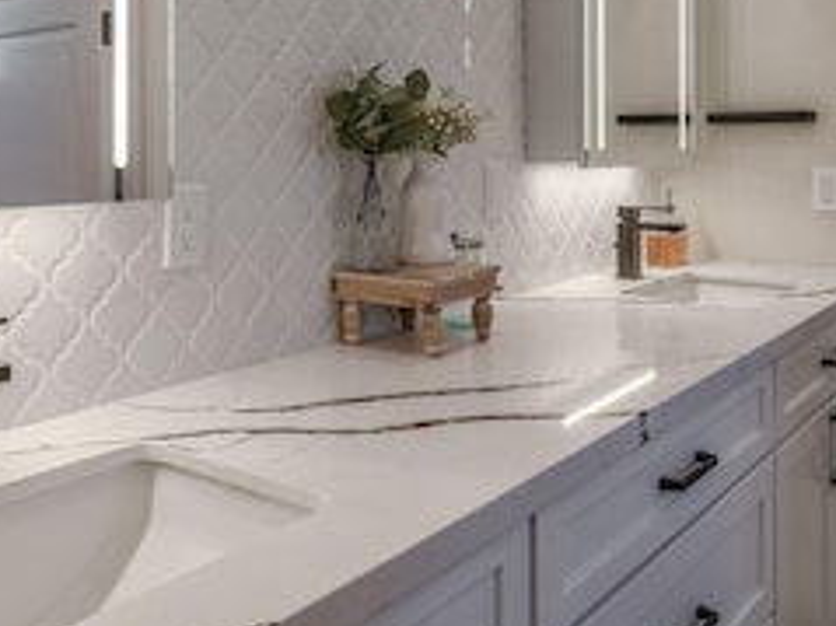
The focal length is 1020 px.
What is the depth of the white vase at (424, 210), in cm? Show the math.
Edges: (422, 155), (425, 263)
Physical size ~ 18.0 cm
Apparent size = sqrt((425 - 422)**2 + (263 - 155)**2) = 108 px
Depth = focal length * physical size / apparent size = 1020 * 18.0 / 108 = 170.0 cm
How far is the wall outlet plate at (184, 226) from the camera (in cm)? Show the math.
Edges: (186, 182), (183, 269)
Physical size ~ 11.9 cm
Apparent size = sqrt((186 - 183)**2 + (269 - 182)**2) = 87 px
Depth = focal length * physical size / apparent size = 1020 * 11.9 / 87 = 139.5 cm
